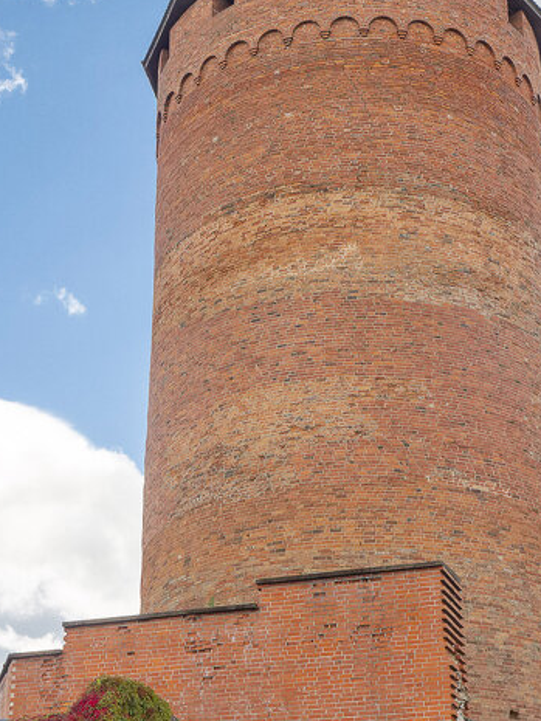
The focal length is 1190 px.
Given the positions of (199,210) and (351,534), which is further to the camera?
(199,210)

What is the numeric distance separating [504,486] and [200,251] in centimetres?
598

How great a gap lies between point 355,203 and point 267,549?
17.4 ft

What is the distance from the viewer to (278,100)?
18.7 meters

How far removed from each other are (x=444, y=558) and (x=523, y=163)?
7252 millimetres

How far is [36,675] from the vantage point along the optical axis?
14.8 meters

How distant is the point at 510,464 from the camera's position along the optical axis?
1640 cm

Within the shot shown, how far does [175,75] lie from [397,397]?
7.95 meters

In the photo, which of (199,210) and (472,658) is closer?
(472,658)

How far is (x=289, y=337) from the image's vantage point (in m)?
16.9

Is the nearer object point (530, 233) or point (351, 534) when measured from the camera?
point (351, 534)

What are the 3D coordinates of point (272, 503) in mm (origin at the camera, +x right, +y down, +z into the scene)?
(22, 1905, 15931)

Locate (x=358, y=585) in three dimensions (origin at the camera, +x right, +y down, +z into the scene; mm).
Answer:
(999, 2539, 13441)

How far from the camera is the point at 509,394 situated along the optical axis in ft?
55.5

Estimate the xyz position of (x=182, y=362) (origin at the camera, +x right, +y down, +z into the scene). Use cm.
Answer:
(-133, 2, 1809)

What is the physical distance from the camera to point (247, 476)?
53.5 ft

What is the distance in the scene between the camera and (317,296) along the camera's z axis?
55.8ft

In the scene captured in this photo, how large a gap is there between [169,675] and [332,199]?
24.3ft

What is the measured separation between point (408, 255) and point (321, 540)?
4.46 meters

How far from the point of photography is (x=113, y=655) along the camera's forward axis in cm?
1435

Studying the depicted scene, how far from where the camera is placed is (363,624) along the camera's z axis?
521 inches
